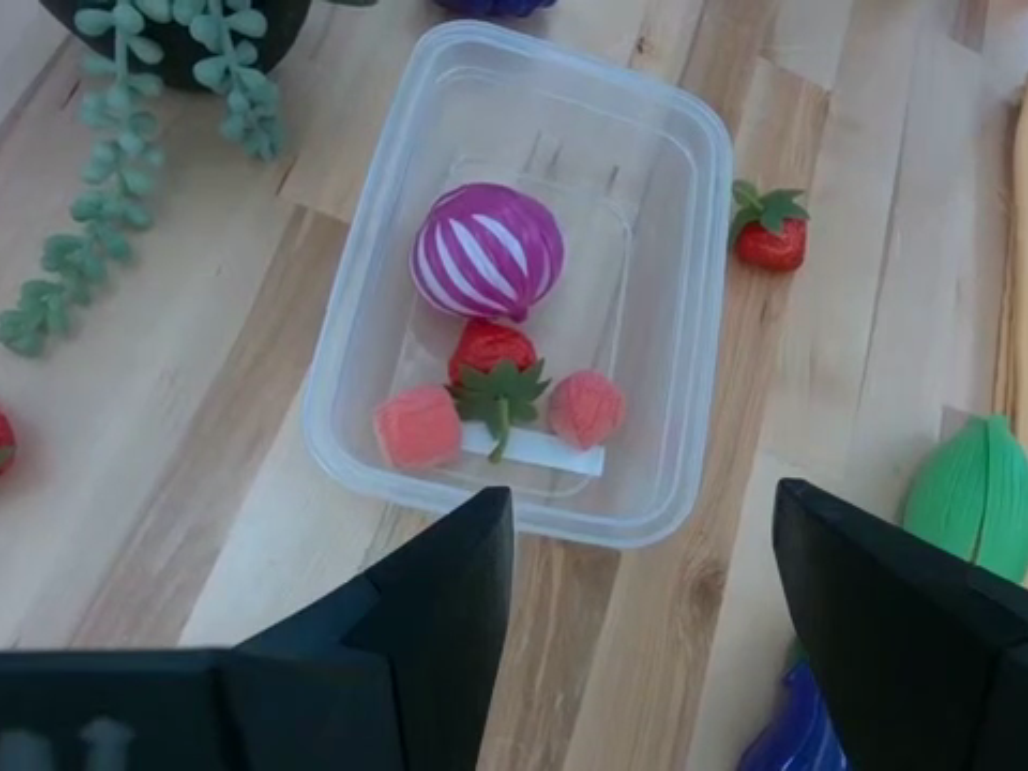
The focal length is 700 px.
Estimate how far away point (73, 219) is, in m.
0.23
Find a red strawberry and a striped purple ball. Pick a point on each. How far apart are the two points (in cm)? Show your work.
Red strawberry: at (491, 343), depth ≈ 23.8 cm
Striped purple ball: at (487, 260), depth ≈ 22.5 cm
Offset across the image ≈ 2.6 cm
Depth offset = 23.8 − 22.5 = 1.3 cm
Total distance = √(offset across the image² + depth offset²) = √(2.6² + 1.3²) = 2.9 cm
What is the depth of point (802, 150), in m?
0.34
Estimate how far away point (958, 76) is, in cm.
39.2
